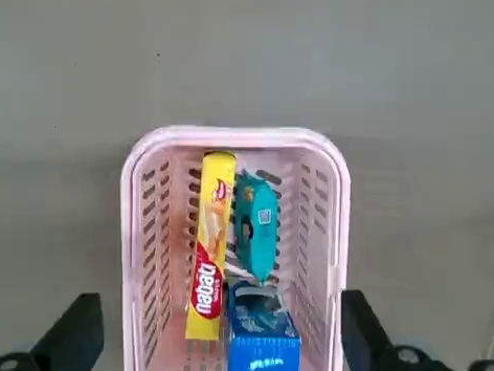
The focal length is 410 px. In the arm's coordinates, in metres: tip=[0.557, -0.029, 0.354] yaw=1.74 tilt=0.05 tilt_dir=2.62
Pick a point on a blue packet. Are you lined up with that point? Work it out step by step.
Blue packet: at (263, 350)
Spot straight below the gripper: (232, 187)
Offset right in the picture ≈ 0.025 m
Offset up in the picture ≈ -0.128 m
Picture right, in the arm's axes = (cos(yaw), sin(yaw)) = (cos(1.74), sin(1.74)) = (-0.168, 0.986)
Picture up, in the arm's axes = (-sin(yaw), cos(yaw)) = (-0.986, -0.168)
Move = offset right × picture right + offset up × picture up = 0.025 × (-0.168, 0.986) + (-0.128) × (-0.986, -0.168) = (0.122, 0.046) m
Goal = tip + move = (0.557, -0.029) + (0.122, 0.046) = (0.679, 0.017) m
Distance to move = √(0.122² + 0.046²) = 0.130 m
Lined up (within 0.02 m)? 0.130 ≥ 0.02, so no
